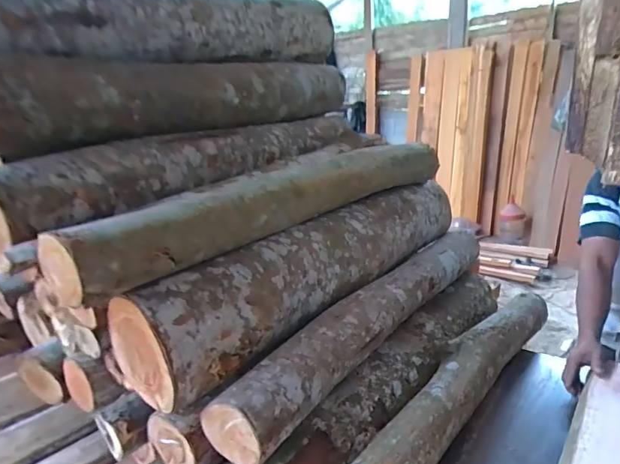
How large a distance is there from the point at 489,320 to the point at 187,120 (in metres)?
0.949

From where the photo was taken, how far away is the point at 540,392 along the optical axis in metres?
1.082

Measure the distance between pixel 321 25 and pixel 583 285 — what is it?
114.6cm

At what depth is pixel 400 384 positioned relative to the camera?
1.032 m

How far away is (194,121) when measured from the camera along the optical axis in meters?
1.097

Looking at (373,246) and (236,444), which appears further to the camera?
(373,246)

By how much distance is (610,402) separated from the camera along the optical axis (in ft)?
2.956

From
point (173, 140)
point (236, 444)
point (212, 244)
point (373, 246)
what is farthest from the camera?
point (373, 246)

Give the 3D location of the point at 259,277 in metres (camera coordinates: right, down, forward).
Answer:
(-0.098, 0.093, 0.883)

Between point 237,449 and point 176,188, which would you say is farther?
point 176,188

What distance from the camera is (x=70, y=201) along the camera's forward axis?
2.778ft

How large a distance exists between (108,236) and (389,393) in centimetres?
68.5

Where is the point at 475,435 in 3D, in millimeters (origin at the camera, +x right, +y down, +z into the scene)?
(387, 477, 976)

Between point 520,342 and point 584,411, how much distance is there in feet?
0.957

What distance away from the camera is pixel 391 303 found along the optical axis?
3.486 feet

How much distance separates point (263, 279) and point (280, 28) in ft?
2.789

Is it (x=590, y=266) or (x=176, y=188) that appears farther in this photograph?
(x=590, y=266)

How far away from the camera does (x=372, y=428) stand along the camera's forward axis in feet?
2.996

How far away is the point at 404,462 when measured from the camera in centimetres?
75.5

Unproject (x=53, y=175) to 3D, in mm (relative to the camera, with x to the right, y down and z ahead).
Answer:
(-448, -97, 827)

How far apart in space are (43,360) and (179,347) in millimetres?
524

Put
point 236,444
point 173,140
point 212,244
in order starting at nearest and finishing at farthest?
point 236,444 < point 212,244 < point 173,140

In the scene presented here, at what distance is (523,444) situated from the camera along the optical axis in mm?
932
